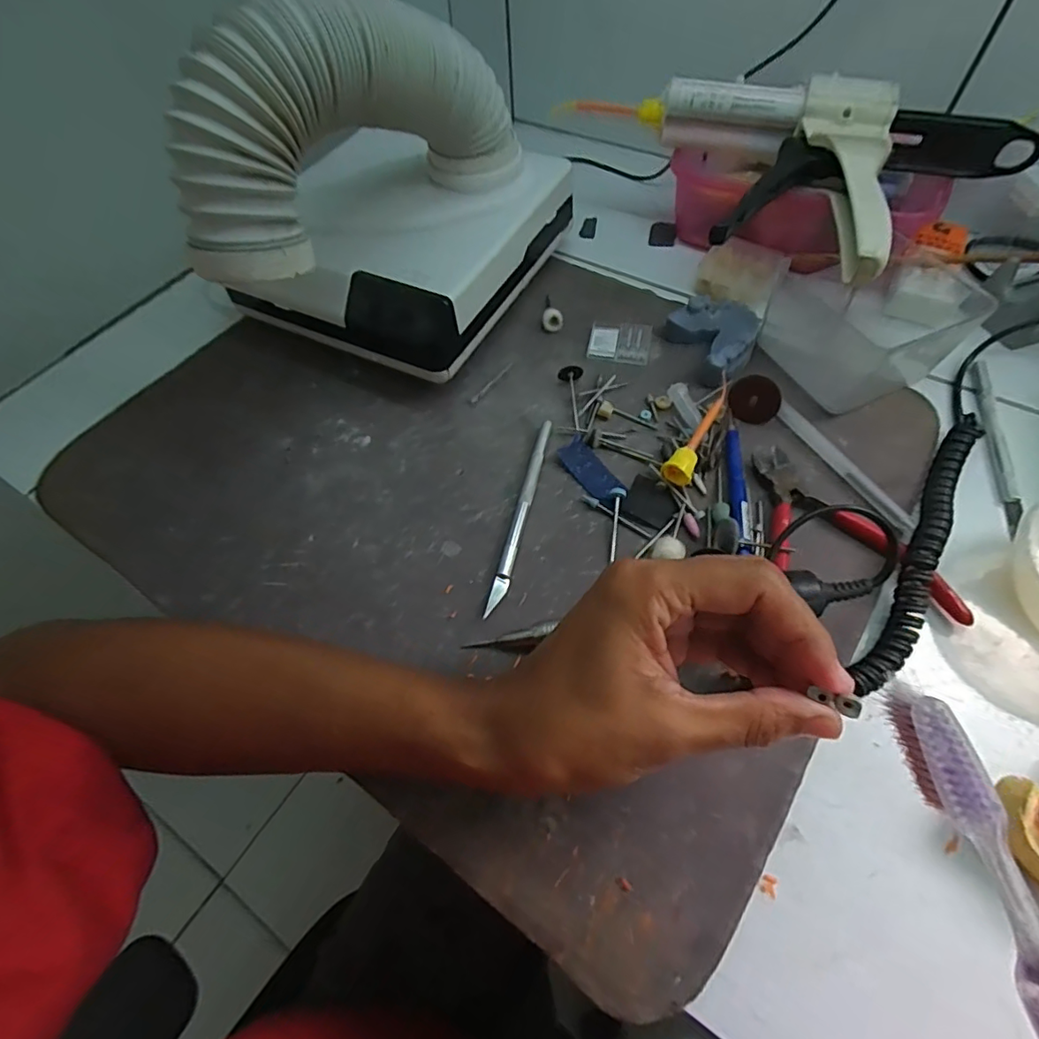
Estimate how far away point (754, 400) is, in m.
0.342
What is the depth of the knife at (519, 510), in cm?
32.4
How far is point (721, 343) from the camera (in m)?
0.370
